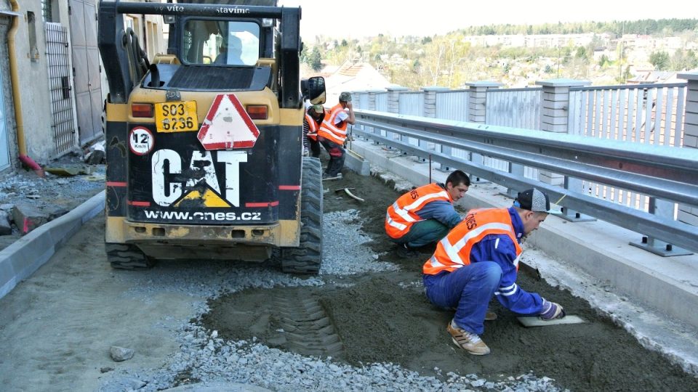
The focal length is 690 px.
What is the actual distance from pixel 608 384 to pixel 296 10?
358cm

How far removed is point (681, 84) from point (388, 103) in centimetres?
1234

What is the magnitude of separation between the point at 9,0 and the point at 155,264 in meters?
6.10

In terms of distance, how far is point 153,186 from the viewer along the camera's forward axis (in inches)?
212

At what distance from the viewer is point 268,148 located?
17.8 ft

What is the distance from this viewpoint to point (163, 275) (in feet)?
20.4

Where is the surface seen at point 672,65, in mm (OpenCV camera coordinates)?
(24361, -9815, 51938)

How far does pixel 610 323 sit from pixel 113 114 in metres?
4.00

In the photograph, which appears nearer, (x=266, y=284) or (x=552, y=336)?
(x=552, y=336)

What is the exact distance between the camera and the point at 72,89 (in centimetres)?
1381

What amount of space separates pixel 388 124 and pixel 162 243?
777 cm

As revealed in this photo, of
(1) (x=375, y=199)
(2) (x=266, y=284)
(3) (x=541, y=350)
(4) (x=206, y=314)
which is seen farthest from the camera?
(1) (x=375, y=199)

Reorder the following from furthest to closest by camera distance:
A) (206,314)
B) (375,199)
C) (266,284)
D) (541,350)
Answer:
(375,199) > (266,284) > (206,314) > (541,350)

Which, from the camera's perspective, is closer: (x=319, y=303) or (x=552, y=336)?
(x=552, y=336)

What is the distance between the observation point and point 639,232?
5.01 metres

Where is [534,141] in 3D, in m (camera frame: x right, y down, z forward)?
(1.77, -0.53, 6.61)

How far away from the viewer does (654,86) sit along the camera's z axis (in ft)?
24.9

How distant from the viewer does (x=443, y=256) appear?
4898mm

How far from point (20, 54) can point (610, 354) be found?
32.2 feet

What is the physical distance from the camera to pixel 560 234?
576 cm

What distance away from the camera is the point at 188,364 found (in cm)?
420

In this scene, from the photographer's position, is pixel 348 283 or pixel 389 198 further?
pixel 389 198

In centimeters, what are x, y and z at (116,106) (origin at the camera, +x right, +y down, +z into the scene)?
(-185, -71, 549)
